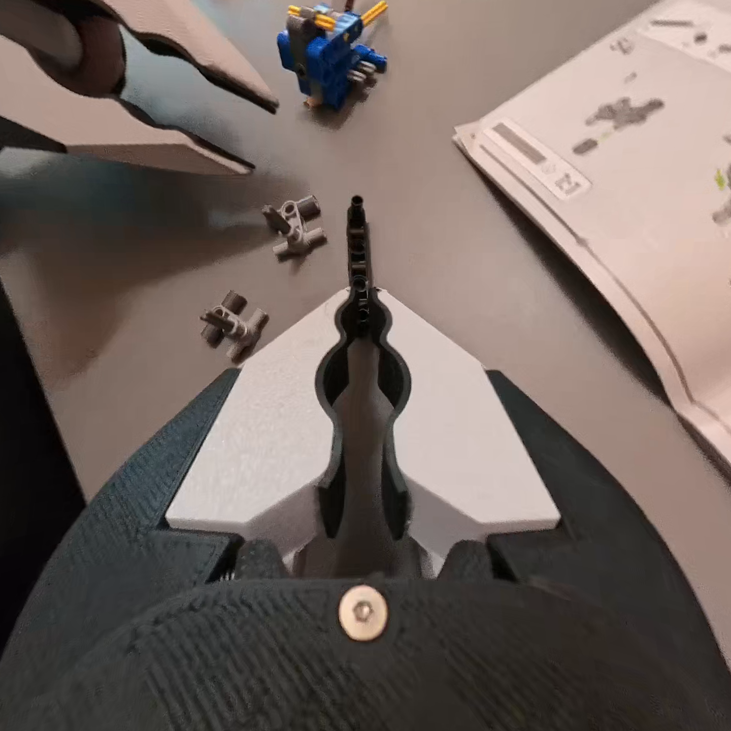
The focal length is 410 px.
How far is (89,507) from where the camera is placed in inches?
2.67

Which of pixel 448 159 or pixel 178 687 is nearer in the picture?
pixel 178 687

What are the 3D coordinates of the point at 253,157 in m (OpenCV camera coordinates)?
(-0.057, -0.107, 0.198)

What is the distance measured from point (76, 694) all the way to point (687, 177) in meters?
0.175

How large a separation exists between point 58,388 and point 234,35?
0.718 ft

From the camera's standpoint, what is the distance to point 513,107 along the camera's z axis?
15.7 cm

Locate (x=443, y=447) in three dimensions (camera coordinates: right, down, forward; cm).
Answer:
(1.4, 1.4, 7.8)

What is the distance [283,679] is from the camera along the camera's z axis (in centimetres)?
4.8

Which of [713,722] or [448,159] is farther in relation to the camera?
[448,159]

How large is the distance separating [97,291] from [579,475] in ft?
0.772

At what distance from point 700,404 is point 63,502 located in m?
0.250

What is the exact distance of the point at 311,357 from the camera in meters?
0.098

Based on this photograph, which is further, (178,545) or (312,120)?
(312,120)

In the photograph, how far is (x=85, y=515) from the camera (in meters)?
0.067

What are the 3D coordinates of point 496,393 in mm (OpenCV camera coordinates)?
(28, 5, 89)

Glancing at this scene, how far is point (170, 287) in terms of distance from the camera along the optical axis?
0.650 feet

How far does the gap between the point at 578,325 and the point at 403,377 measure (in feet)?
0.254

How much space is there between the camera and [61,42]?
0.524ft

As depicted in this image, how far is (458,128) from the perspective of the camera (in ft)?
0.520

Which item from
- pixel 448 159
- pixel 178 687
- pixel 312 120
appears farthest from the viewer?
pixel 312 120

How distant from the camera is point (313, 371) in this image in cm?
9.4

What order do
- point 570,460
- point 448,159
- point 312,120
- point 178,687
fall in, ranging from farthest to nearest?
point 312,120, point 448,159, point 570,460, point 178,687

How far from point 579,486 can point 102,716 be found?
0.229 ft
